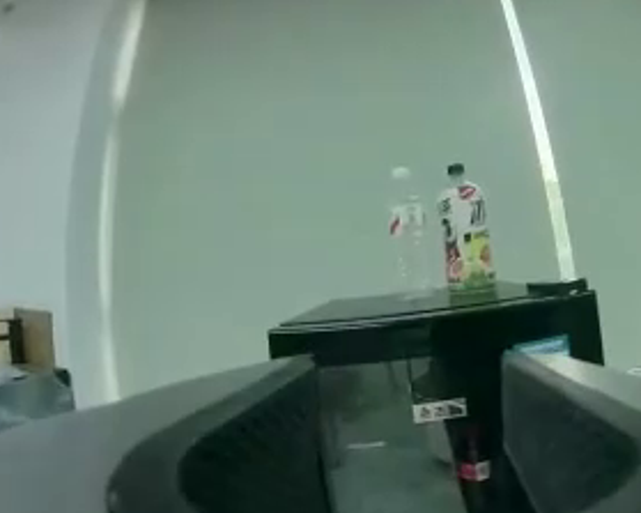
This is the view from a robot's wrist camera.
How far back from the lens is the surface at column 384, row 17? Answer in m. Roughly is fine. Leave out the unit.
1.18

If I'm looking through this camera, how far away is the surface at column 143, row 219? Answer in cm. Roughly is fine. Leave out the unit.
142

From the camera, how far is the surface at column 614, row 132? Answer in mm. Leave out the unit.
941

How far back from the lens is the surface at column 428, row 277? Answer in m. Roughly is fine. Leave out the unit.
0.58

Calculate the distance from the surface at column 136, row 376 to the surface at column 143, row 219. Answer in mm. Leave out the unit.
625

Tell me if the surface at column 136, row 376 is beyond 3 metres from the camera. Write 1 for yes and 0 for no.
0

